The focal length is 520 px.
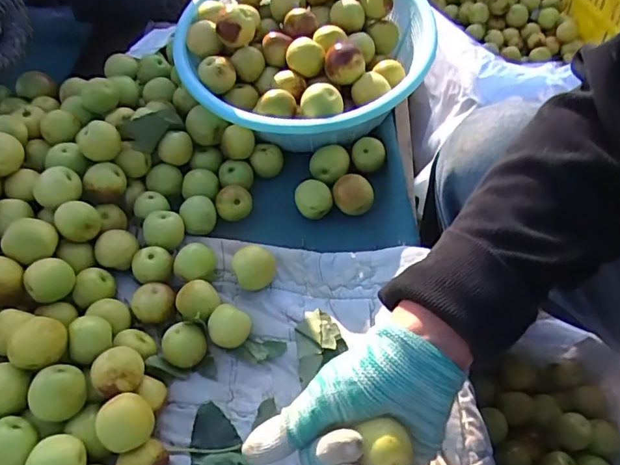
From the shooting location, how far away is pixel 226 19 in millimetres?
508

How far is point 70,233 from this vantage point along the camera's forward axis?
0.45 m

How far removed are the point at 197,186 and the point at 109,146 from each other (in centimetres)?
8.8

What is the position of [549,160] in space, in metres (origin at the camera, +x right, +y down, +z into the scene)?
(0.147, -0.044, 0.317)

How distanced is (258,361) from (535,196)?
0.25 meters

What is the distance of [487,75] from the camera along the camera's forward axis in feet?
2.37

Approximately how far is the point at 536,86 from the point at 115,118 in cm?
54.1

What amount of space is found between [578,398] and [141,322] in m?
0.49

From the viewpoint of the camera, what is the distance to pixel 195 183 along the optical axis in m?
0.51

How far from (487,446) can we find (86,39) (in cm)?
67.5

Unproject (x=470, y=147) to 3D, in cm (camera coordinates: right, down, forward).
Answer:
(12.7, -6.7, 40.7)

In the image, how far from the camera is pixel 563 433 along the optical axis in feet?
1.80

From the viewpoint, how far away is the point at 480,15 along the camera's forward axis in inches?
39.76

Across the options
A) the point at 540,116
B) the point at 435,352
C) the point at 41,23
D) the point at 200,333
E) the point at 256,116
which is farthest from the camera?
the point at 41,23

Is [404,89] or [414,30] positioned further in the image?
[414,30]

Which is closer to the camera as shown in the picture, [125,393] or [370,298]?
[125,393]

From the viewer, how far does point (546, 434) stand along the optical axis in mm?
561

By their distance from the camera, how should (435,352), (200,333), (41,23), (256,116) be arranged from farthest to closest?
(41,23) > (256,116) > (200,333) > (435,352)

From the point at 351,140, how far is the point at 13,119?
0.33 m

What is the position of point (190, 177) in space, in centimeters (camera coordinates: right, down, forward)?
(-11.7, -5.4, 51.4)

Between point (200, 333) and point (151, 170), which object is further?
point (151, 170)

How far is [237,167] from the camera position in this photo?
0.52 metres

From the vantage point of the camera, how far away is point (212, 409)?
404 millimetres
